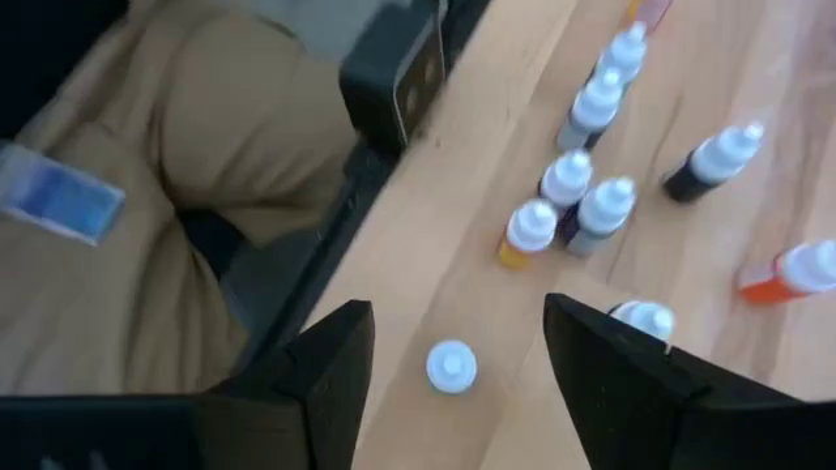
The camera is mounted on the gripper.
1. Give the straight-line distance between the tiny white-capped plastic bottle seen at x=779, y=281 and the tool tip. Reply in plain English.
The distance separating the tiny white-capped plastic bottle seen at x=779, y=281 from the fingertips is 14.1 centimeters.
